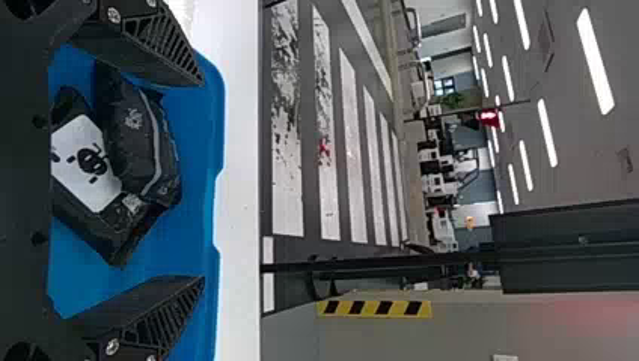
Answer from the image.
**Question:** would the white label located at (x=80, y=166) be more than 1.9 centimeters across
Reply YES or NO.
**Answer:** YES.

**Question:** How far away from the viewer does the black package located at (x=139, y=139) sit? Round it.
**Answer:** 29 centimeters.

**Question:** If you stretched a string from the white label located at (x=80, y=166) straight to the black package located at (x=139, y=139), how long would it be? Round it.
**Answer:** 5 centimeters.

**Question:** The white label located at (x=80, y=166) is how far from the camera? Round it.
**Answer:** 26 centimeters.

